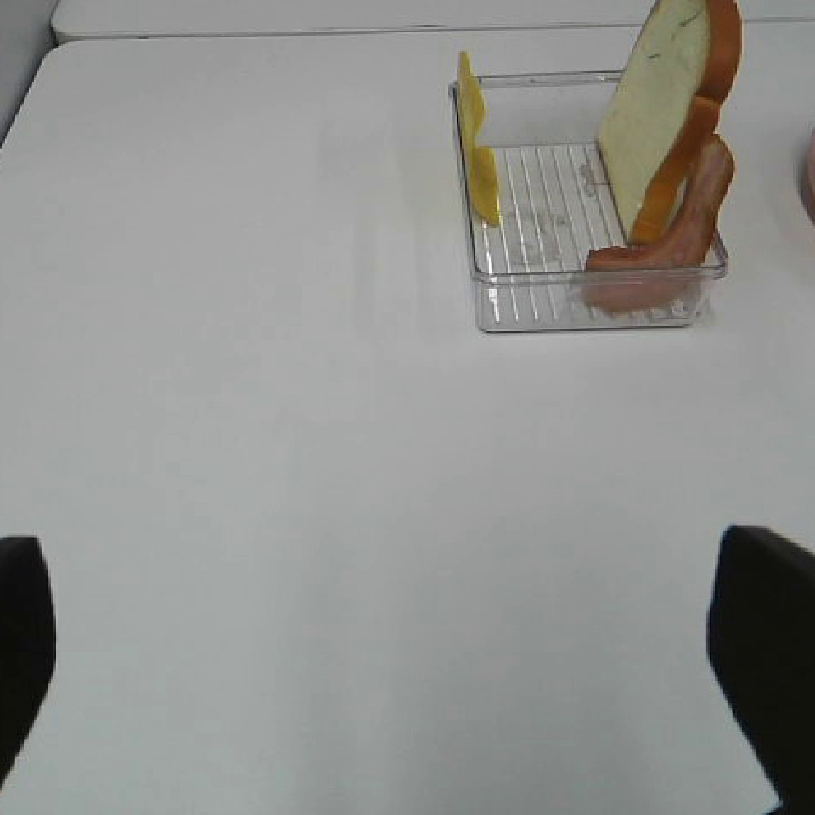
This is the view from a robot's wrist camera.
Question: Is the bread slice at pixel (676, 84) on the gripper's right or left side?
Answer: Right

Question: Distance from the jaw tips to the bread slice at pixel (676, 84) along the approach axis?
Answer: 386 millimeters

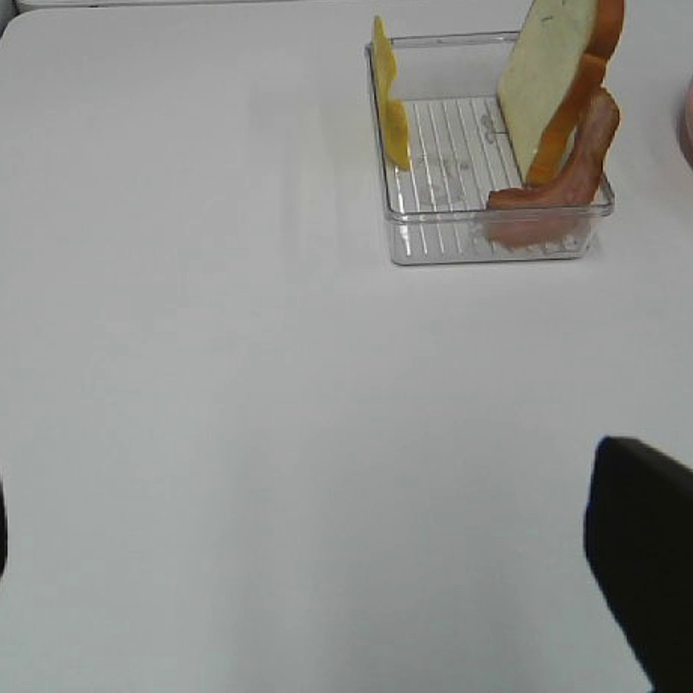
Question: Is the bread slice at pixel (570, 35) on the gripper's right or left side?
Answer: Right

Question: Distance from the jaw tips to the bread slice at pixel (570, 35) along the approach axis?
Answer: 382 millimeters

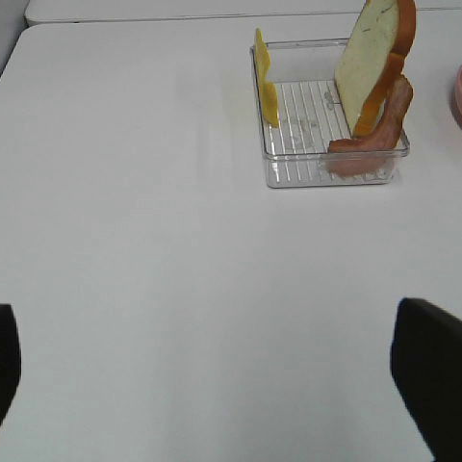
Question: Is the bread slice at pixel (371, 64) on the gripper's right or left side?
Answer: Right

Question: Distance from the jaw tips to the bread slice at pixel (371, 64) along the approach axis?
Answer: 396 millimeters

